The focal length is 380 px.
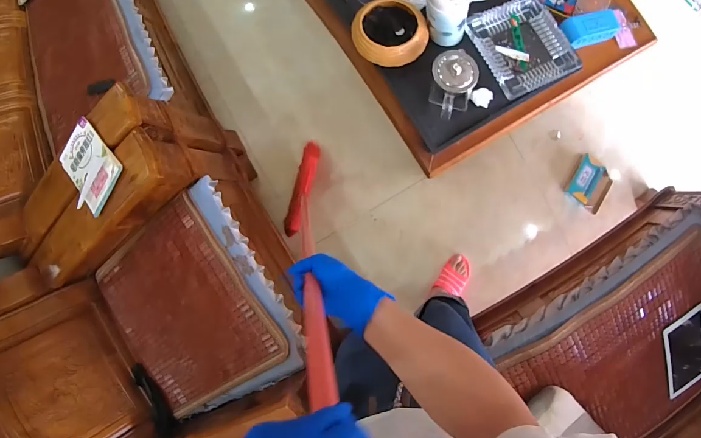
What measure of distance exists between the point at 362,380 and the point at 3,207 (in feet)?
3.836

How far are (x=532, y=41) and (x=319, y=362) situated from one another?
26.78 inches

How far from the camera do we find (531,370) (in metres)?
0.753

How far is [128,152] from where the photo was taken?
71.8 cm

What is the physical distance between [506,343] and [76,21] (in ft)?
5.646

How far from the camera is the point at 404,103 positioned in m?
0.676

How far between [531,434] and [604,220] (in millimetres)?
1142

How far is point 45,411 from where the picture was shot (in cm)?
65.7

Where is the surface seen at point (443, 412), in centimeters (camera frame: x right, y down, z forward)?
(9.8, 19.9, 34.3)

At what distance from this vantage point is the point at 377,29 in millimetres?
652

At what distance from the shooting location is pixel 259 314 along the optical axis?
879 mm

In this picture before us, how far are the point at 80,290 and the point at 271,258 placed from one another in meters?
0.642

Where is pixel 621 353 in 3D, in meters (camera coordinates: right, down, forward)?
(0.687, 0.326, 0.718)

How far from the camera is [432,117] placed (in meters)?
0.662

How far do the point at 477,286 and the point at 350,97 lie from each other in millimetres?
756

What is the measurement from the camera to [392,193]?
4.044ft

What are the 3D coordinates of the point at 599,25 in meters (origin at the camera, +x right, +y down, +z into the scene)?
(0.497, -0.394, 0.555)

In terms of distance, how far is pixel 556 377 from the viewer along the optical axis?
74.7cm
